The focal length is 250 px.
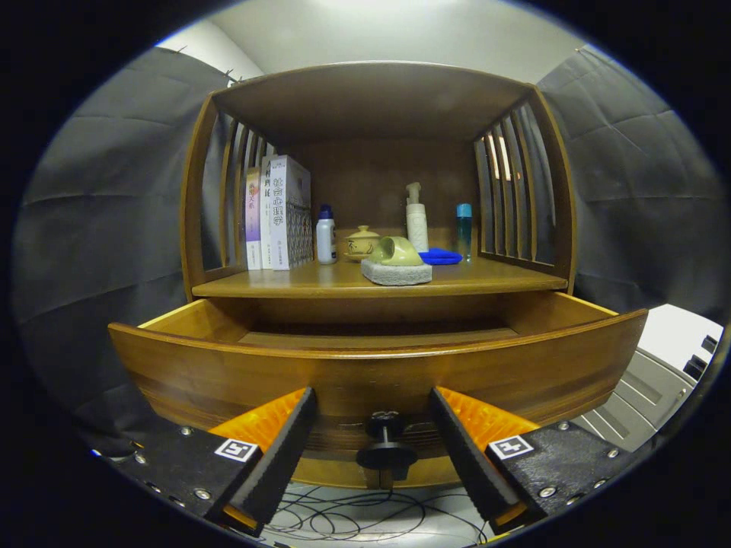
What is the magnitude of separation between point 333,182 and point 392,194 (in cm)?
15.5

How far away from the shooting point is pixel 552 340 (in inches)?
5.10

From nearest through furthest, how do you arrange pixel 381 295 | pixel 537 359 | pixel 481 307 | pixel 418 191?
pixel 537 359 < pixel 381 295 < pixel 481 307 < pixel 418 191

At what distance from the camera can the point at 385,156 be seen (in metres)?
0.577

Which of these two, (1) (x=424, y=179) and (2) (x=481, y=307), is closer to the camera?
(2) (x=481, y=307)

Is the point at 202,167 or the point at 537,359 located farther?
the point at 202,167

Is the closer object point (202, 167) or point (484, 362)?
point (484, 362)

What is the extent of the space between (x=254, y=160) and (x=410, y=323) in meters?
0.505

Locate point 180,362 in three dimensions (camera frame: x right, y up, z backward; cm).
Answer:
(-14.3, -7.6, -14.1)

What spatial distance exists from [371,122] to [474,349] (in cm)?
56.9

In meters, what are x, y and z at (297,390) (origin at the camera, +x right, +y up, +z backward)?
(-0.044, -0.084, -0.138)

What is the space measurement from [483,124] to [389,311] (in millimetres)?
531

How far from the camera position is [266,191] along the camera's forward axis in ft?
1.423

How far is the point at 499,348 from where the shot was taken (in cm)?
13.1

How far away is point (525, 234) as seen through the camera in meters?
0.383

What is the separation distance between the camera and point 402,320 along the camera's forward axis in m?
0.454

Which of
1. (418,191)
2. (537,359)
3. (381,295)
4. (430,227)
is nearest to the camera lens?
(537,359)

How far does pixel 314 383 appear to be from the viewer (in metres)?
0.137

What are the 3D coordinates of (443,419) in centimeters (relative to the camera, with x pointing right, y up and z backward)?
(4.0, -8.6, -10.3)

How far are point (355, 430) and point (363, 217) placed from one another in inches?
21.64

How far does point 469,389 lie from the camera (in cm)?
13.5

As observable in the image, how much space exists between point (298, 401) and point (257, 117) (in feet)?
1.841

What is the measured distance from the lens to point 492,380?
0.134 meters
